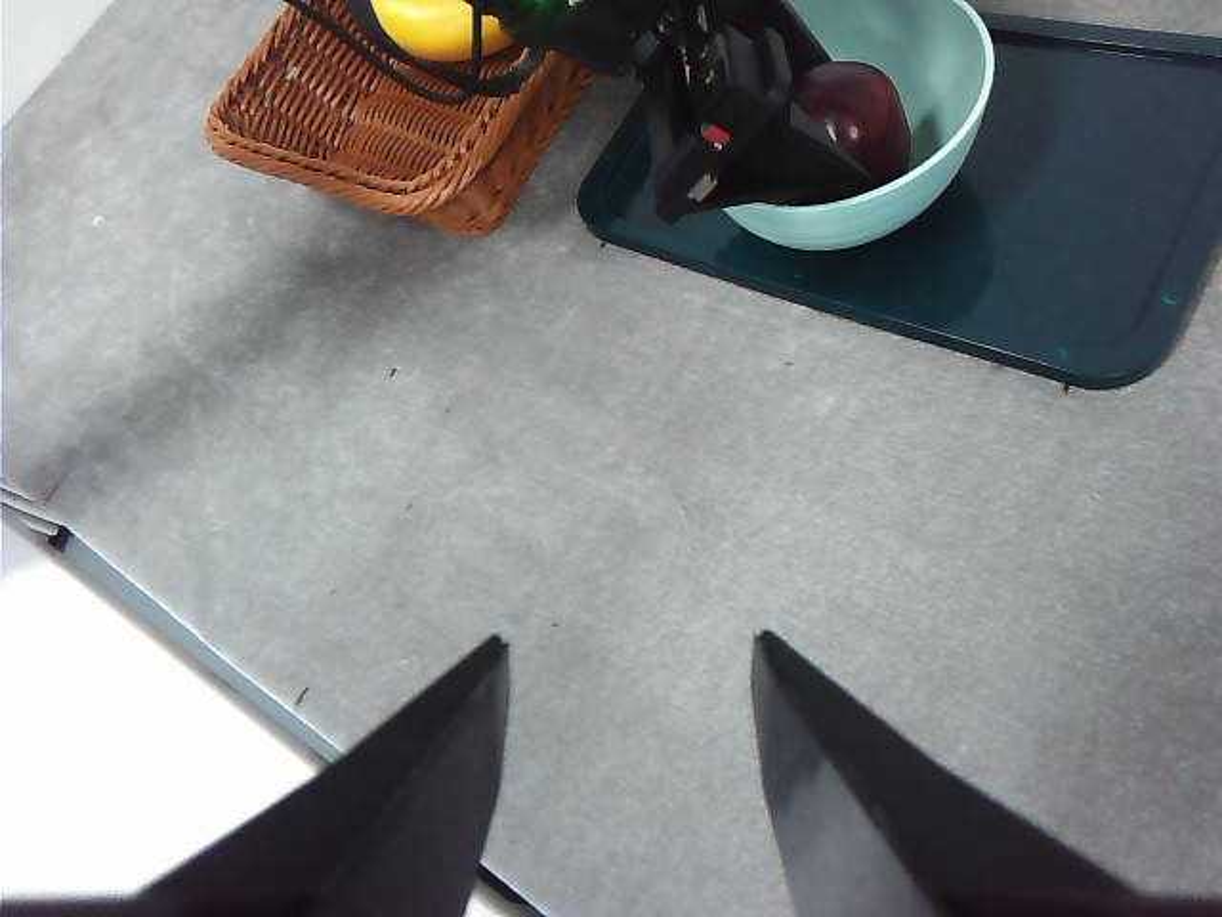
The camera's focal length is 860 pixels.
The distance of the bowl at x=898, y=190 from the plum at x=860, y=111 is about 3.8 cm.
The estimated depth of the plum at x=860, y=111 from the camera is 32.2 cm.
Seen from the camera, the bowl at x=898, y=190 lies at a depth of 30.7 cm.
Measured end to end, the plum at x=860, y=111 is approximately 4.9 cm.
